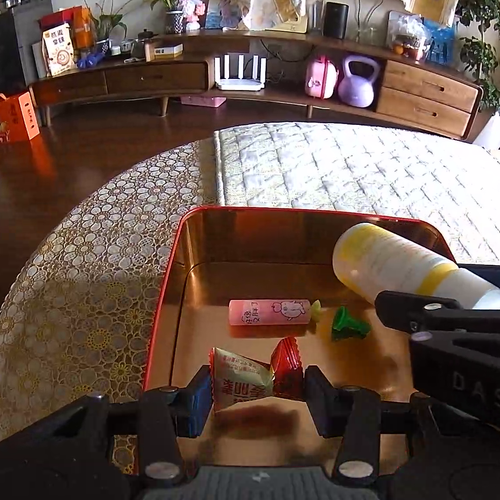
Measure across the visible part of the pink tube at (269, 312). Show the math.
Physical size ~ 5.1 cm
Edge pixels: (228, 313), (309, 312)
Apparent size = sqrt((309 - 228)**2 + (313 - 312)**2) = 81 px
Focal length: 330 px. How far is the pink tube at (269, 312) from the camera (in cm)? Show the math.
Distance = focal length * physical size / apparent size = 330 * 5.1 / 81 = 20.8 cm
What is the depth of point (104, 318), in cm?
22.9
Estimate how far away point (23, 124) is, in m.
1.388
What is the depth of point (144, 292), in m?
0.246
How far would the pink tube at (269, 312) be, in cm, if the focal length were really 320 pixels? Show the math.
Distance = focal length * physical size / apparent size = 320 * 5.1 / 81 = 20.1 cm
